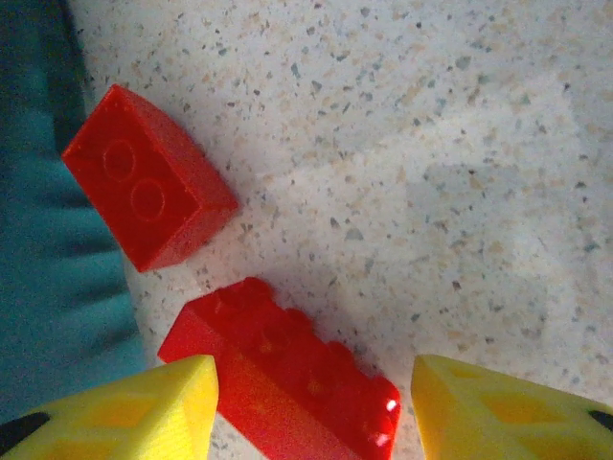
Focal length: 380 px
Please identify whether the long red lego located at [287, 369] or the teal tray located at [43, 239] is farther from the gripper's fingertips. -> The teal tray
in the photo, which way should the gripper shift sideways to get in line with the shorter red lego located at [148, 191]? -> Left
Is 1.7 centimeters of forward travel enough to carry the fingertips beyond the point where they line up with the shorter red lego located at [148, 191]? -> No
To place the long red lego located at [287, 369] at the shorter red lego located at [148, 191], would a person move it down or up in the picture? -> Up
